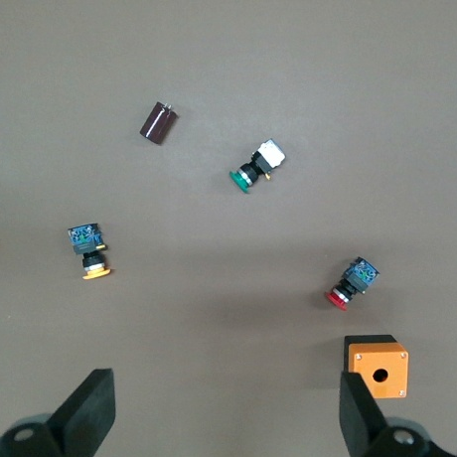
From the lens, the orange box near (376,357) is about 0.545 m away.
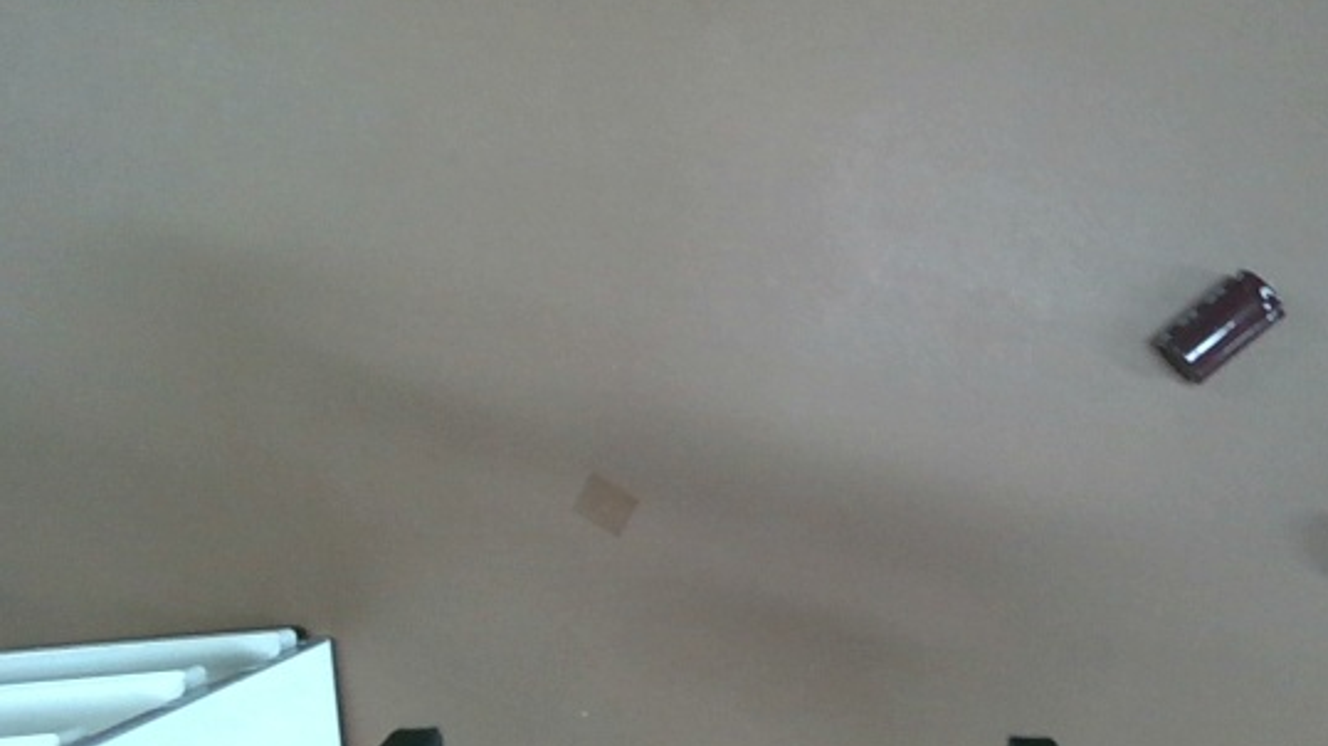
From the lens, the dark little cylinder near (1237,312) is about 0.439 m away.
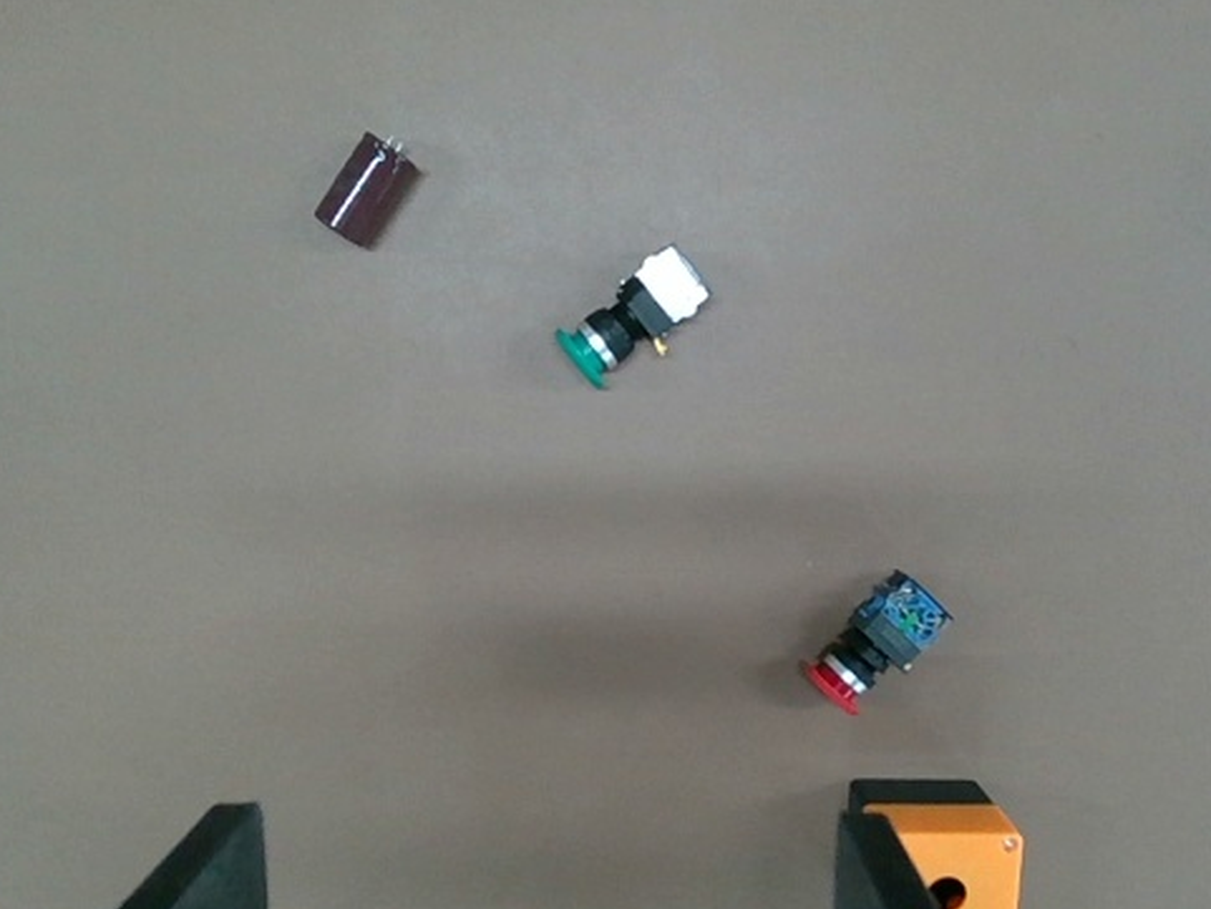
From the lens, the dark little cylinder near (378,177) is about 0.489 m away.
